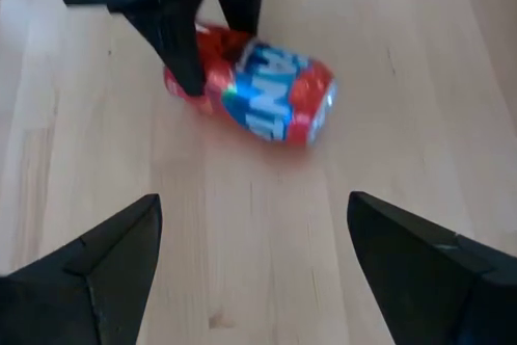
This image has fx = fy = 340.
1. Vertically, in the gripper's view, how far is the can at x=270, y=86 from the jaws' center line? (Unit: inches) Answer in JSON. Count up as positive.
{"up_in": 0.7}
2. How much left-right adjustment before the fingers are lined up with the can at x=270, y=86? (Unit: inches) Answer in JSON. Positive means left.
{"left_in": -0.9}
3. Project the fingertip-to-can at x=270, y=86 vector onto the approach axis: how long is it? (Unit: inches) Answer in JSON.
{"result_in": 5.5}
